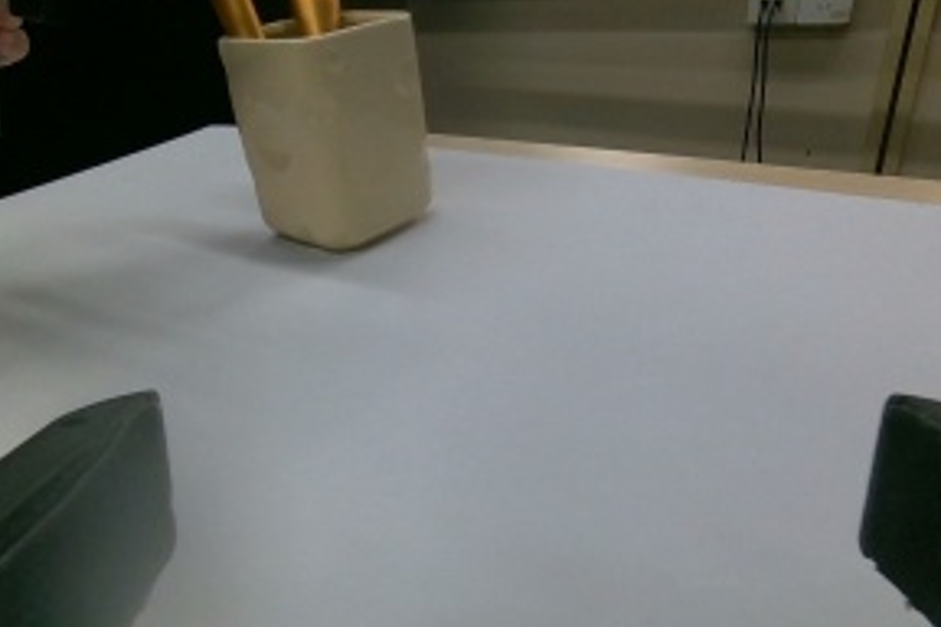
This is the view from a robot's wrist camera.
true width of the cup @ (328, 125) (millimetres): 96
